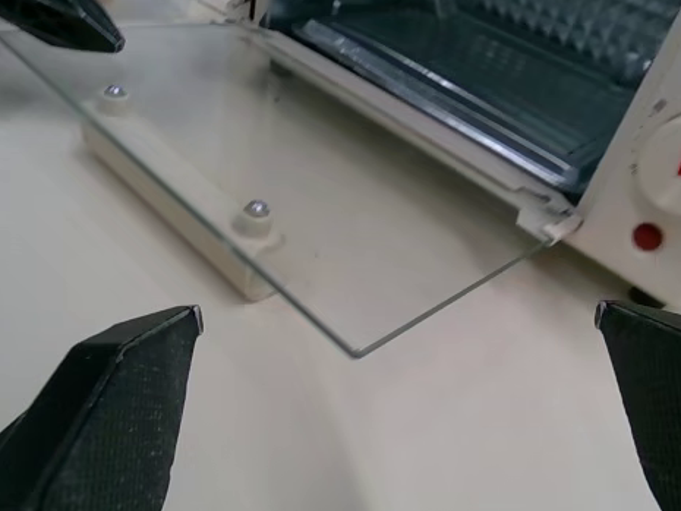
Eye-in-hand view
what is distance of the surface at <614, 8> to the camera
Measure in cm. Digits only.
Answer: 37.4
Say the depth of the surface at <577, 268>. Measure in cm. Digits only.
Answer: 28.4
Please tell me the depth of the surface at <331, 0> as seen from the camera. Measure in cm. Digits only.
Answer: 40.3
